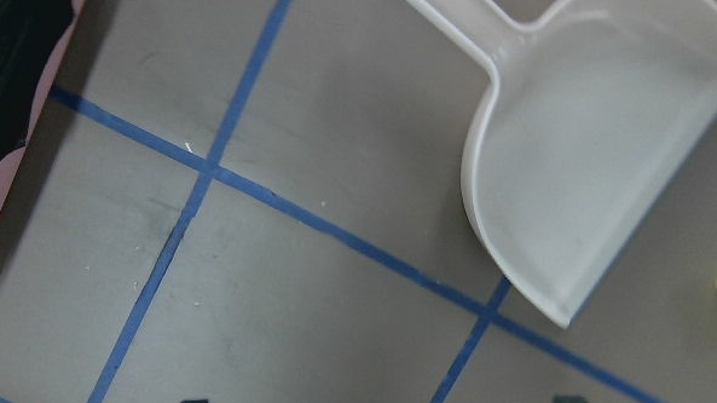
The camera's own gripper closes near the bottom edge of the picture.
<question>how to center the jaws on the handle at (449,0)? left or right, up or down, how much
(in inches) Format: JSON Positive means right and up.</question>
<answer>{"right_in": 1.9, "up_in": 6.1}</answer>
<question>Approach-axis distance from fingertips to the handle at (449,0), please. (in inches) Format: JSON</question>
<answer>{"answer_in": 8.2}</answer>
